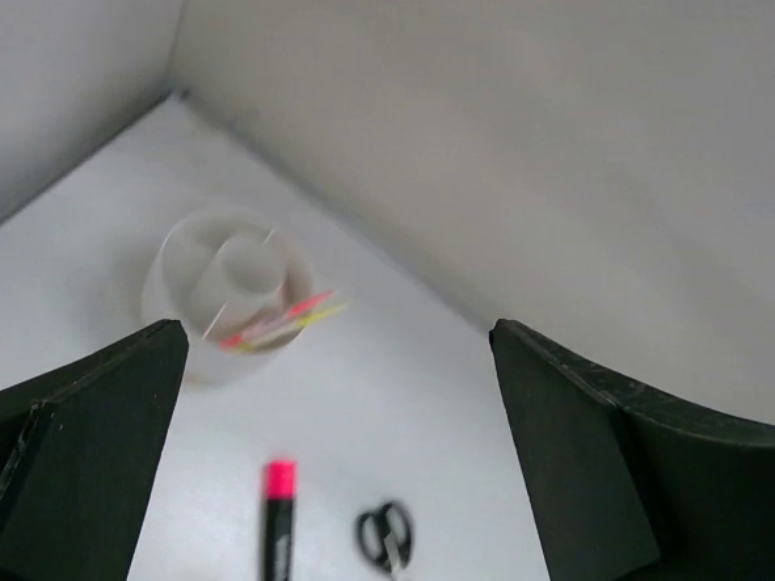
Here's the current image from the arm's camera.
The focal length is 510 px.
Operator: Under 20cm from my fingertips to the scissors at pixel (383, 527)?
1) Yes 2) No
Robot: 2) No
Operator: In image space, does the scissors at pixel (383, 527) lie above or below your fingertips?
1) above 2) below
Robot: 2) below
